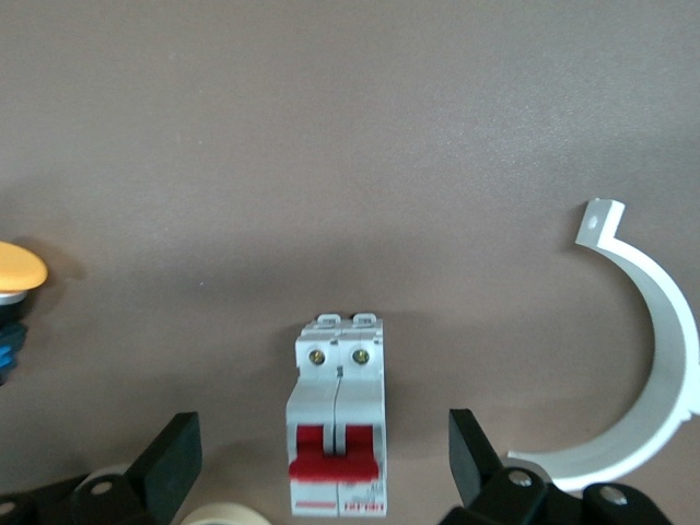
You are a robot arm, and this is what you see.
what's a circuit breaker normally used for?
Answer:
it cuts off the electricity when a circuit is overloaded or has a fault.
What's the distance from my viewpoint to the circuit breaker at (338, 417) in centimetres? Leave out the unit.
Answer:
15.2
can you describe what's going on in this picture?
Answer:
a robot gripper's two black fingers reach in from the bottom of the view, over a plain grey-brown surface. between them is a white circuit breaker with a red switch, with a curved white part on the right and a yellow-topped part cut off at the left edge. a bit of a round cream-coloured object also peeks in at the bottom.
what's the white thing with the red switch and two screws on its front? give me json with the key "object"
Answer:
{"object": "circuit breaker"}
